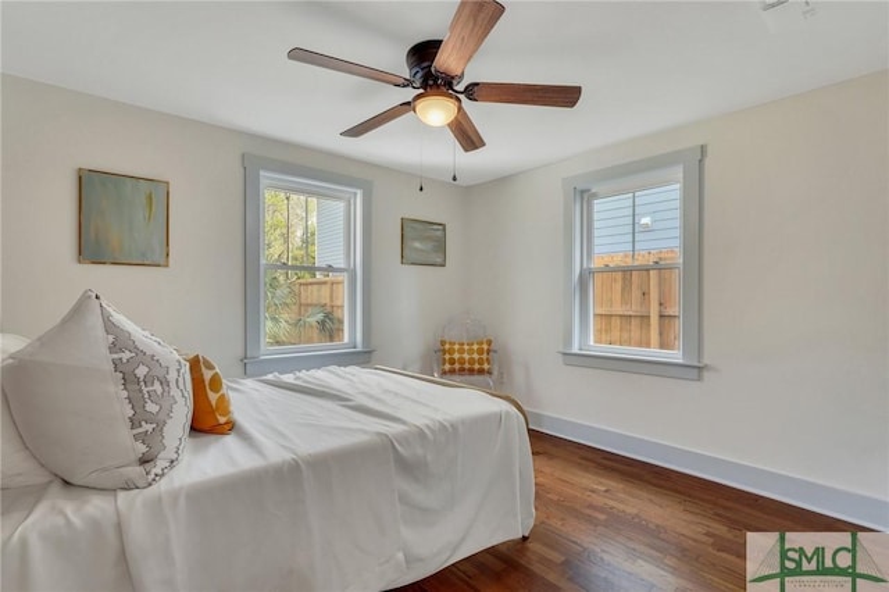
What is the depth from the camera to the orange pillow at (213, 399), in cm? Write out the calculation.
Opposite edges: (207, 357), (212, 434)
Actual span across the view ≈ 28.8 cm
Span in the image = √((212 − 207)² + (434 − 357)²) = 77 px
Focal length ≈ 420 px
Distance = focal length × actual span / span in the image = 420 × 28.8 / 77 = 157.1 cm
